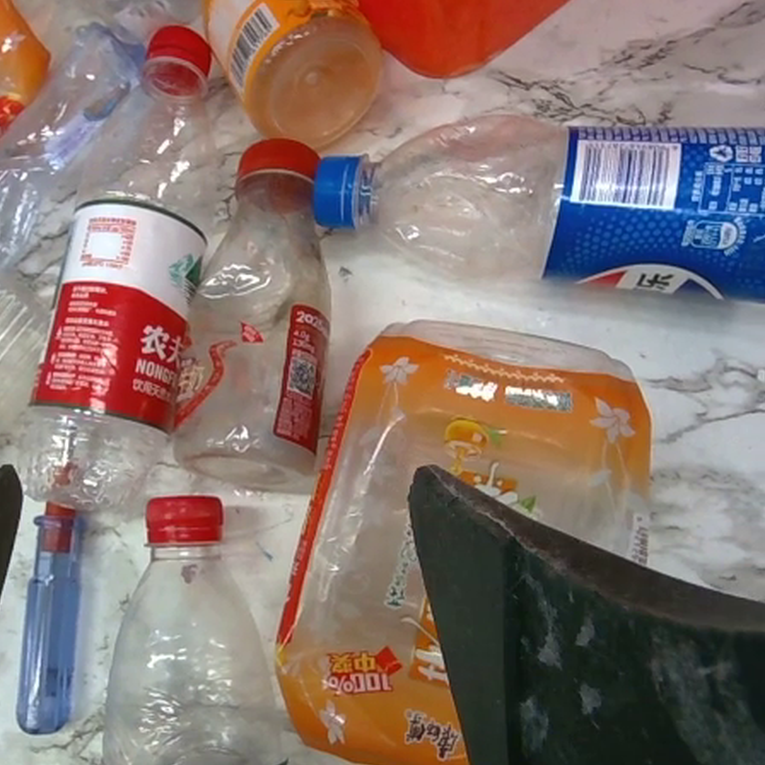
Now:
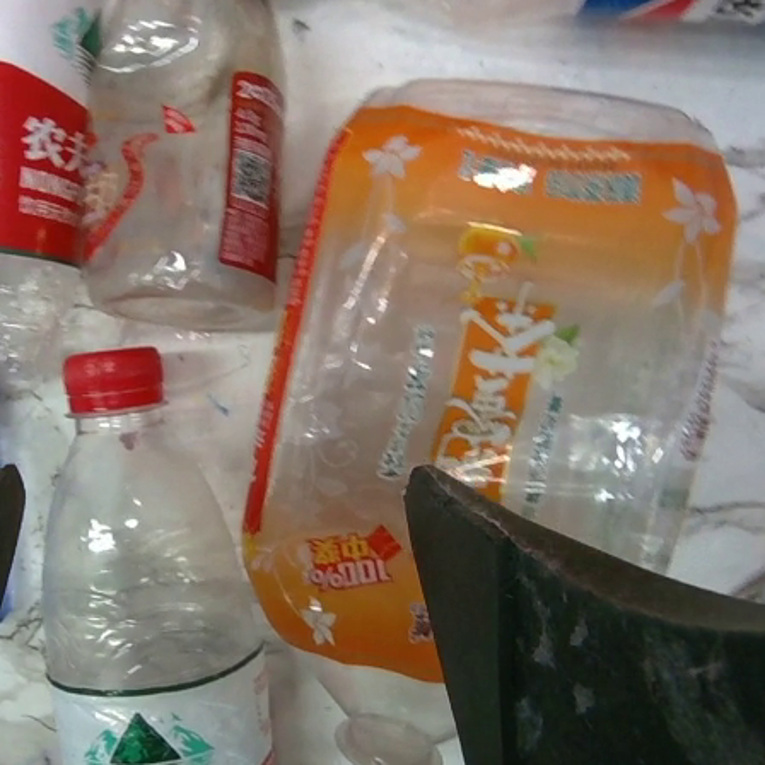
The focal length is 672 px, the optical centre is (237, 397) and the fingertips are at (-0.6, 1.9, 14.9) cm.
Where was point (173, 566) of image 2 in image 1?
[216, 689]
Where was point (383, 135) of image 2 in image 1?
[393, 355]
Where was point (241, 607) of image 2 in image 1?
[270, 732]
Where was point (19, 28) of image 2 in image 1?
[147, 267]
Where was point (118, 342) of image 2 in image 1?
[190, 492]
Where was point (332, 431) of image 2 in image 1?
[350, 565]
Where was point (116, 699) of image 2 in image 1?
out of view
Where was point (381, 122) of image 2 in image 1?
[392, 346]
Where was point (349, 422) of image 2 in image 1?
[363, 559]
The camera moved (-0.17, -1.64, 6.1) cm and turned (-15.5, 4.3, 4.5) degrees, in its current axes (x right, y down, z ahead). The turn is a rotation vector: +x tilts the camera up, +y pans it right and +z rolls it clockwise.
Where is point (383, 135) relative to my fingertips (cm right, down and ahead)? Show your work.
In image 1: (393, 355)
Lens distortion: small
Corrected for the turn = (393, 355) rotated by (15.5, -4.3, -4.5) degrees = (337, 156)
Shift in x = 337 - 383 = -46 px
Pixels from centre = 337 - 237 = 100 px
Depth = (focal length × move right - pixels from centre × move ahead) / shift = (672 × (-0.17) - 100 × 6.1) / (-46) = (-114.24 - 610) / (-46) = -724.24 / (-46) = 15.7 cm
Right of the camera = (x - centre x) × depth / focal length = (383 - 237) × 15.7 / 672 = 3.4 cm
Down from the camera = (y - centre y) × depth / focal length = (135 - 397) × 15.7 / 672 = -6.1 cm
From the fingertips = (right, down, depth) - fingertips = (3.4, -6.1, 15.7) - (-0.6, 1.9, 14.9) = (4.0, -8.0, 0.8) cm
Is that point where the fingertips would close? no
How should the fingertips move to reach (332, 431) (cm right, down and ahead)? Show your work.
In image 1: (350, 565)
Lens distortion: small
Corrected for the turn = (350, 565) rotated by (15.5, -4.3, -4.5) degrees = (301, 372)
Shift in y = 372 - 431 = -59 px
Pixels from centre = 372 - 397 = -25 px
Depth = (focal length × move down - pixels from centre × move ahead) / shift = (672 × (-1.64) - (-25) × 6.1) / (-59) = (-1102.08 - (-152.5)) / (-59) = -949.58 / (-59) = 16.1 cm
Right of the camera = (x - centre x) × depth / focal length = (332 - 237) × 16.1 / 672 = 2.3 cm
Down from the camera = (y - centre y) × depth / focal length = (431 - 397) × 16.1 / 672 = 0.8 cm
From the fingertips = (right, down, depth) - fingertips = (2.3, 0.8, 16.1) - (-0.6, 1.9, 14.9) = (2.9, -1.1, 1.2) cm
Is that point where the fingertips would close? no
